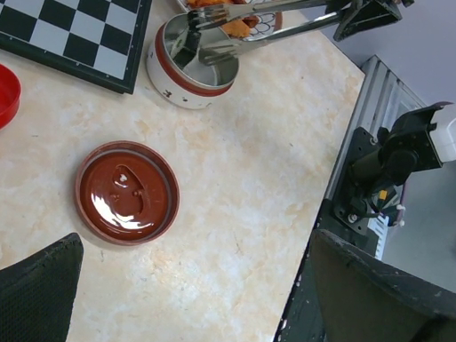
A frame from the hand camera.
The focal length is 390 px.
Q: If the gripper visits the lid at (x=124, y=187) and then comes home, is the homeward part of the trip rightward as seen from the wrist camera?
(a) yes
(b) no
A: a
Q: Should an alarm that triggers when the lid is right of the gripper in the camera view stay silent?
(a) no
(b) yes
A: b
